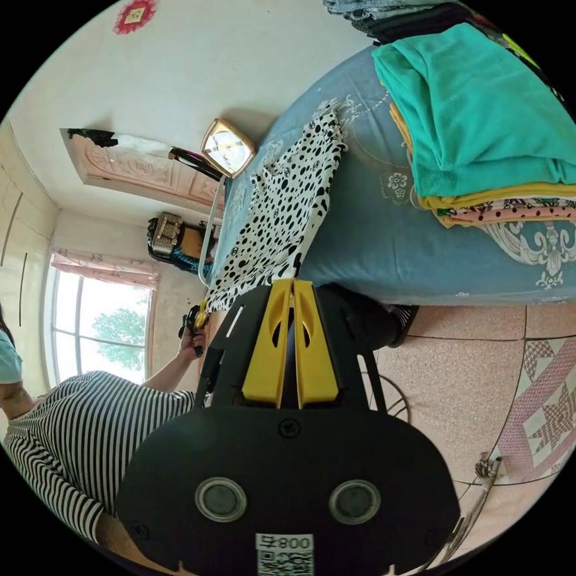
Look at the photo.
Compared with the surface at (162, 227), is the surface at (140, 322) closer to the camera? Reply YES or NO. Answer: NO.
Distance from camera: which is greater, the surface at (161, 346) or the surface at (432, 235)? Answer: The surface at (161, 346).
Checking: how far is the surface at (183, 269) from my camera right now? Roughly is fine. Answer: 10 ft.
